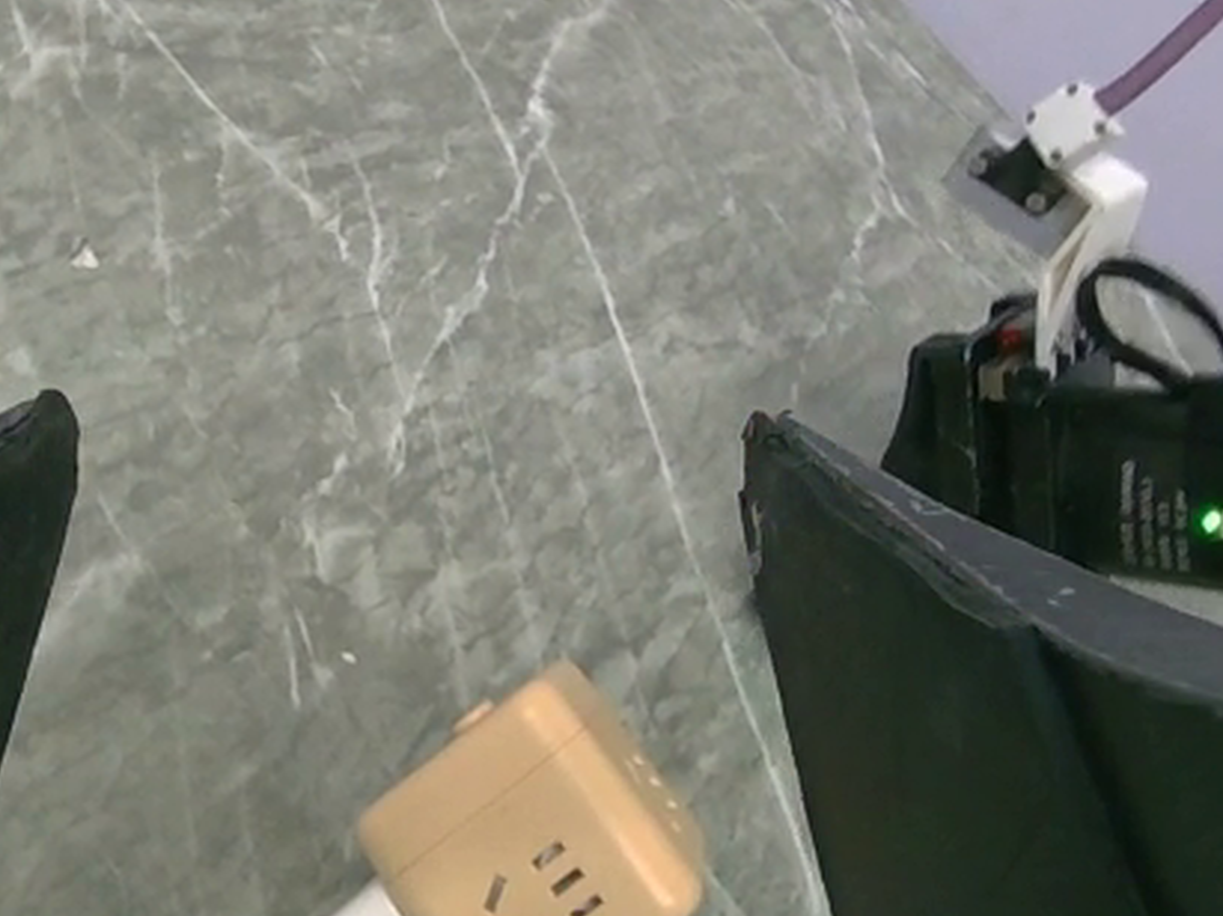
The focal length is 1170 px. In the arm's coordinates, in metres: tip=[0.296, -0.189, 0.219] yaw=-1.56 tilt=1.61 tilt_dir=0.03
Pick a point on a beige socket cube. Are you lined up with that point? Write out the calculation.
Beige socket cube: pixel (537, 855)
Spot straight below the gripper: (113, 862)
Error right in the image ≈ 0.076 m
Error up in the image ≈ -0.011 m
Image right, in the arm's axes = (cos(yaw), sin(yaw)) = (cos(-1.56), sin(-1.56)) = (0.011, -1.000)
Image up, in the arm's axes = (-sin(yaw), cos(yaw)) = (1.000, 0.011)
Move = error right · image right + error up · image up = 0.076 · (0.011, -1.000) + (-0.011) · (1.000, 0.011) = (-0.010, -0.076) m
New position = tip + move = (0.296, -0.189) + (-0.010, -0.076) = (0.286, -0.265) m
Distance to move = √((-0.010)² + (-0.076)²) = 0.077 m
Lined up (within 0.02 m)? 0.077 ≥ 0.02, so no
